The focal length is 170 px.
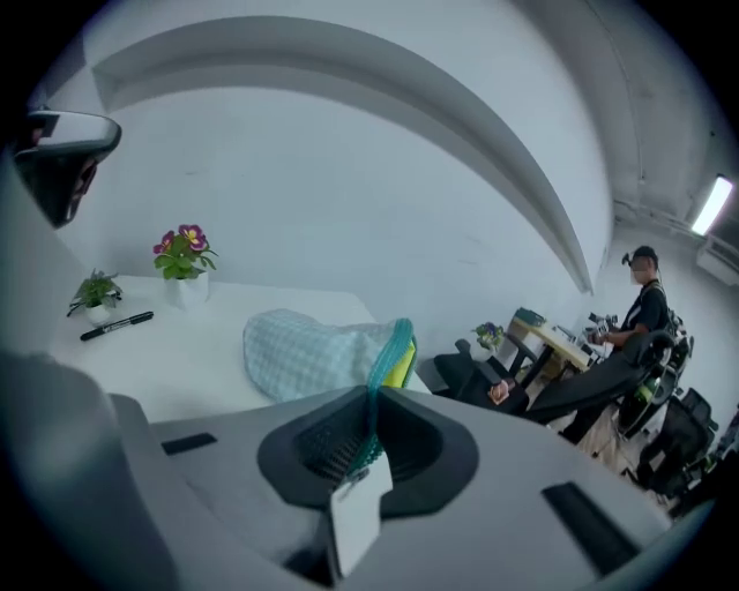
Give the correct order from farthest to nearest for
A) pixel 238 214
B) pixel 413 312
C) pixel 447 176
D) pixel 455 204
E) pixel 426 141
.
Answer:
pixel 413 312 > pixel 455 204 > pixel 447 176 > pixel 426 141 > pixel 238 214

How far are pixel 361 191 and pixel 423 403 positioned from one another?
1.817 feet

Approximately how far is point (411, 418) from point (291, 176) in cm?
57.3

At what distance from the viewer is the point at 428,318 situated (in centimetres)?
77.4

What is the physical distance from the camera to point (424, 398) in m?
0.082

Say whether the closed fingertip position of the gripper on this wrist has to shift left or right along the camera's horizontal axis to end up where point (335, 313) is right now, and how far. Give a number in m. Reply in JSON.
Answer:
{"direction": "left", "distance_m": 0.079}

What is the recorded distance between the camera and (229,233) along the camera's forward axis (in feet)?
1.352

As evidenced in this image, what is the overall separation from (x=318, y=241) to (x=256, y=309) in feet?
0.906

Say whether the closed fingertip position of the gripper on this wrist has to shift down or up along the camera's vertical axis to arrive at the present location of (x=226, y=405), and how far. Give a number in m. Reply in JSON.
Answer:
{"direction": "down", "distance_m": 0.069}

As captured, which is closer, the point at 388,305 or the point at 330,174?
the point at 330,174

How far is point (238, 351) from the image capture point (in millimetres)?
219

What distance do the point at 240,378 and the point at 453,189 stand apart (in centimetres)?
78.7

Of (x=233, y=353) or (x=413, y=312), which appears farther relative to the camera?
(x=413, y=312)

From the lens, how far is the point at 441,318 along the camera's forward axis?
803 millimetres

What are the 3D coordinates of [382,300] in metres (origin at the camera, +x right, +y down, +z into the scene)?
(0.044, 0.010, 0.660)

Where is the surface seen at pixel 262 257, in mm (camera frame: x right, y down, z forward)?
(-330, -122, 473)

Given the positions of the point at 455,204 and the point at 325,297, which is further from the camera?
the point at 455,204

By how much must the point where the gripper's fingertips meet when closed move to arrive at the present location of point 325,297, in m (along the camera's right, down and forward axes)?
(-0.122, -0.055, 0.371)

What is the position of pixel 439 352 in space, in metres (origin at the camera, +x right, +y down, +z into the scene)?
(0.383, 0.307, 0.918)

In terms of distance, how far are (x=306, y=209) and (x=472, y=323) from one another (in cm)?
98.1

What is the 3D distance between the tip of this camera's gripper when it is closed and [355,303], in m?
0.399

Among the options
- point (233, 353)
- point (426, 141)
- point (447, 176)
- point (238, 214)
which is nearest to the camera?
point (233, 353)

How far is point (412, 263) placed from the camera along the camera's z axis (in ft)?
2.080

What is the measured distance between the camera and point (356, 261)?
568 mm

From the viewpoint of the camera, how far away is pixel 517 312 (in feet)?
3.382

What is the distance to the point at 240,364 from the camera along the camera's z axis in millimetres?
202

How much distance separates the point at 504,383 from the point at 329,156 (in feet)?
3.619
